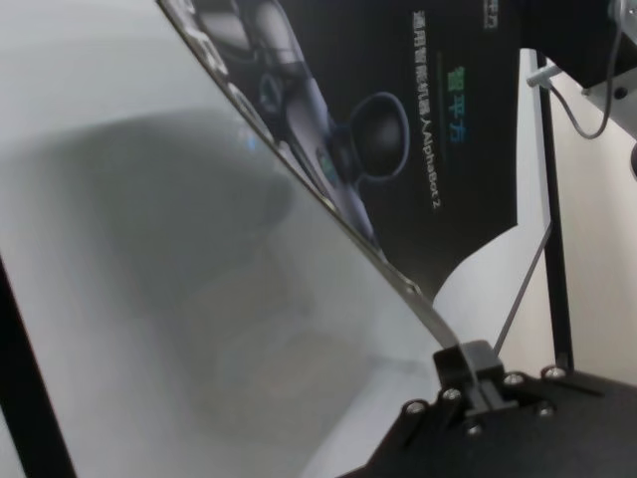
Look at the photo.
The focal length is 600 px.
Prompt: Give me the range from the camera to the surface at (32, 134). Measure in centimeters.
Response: 20 cm

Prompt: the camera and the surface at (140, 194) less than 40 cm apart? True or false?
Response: True

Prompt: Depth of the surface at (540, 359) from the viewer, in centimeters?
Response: 135 cm

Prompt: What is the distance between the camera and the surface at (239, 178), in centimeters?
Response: 30 cm

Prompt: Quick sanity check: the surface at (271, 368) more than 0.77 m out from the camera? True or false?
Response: False

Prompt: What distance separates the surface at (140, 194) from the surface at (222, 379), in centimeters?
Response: 10 cm

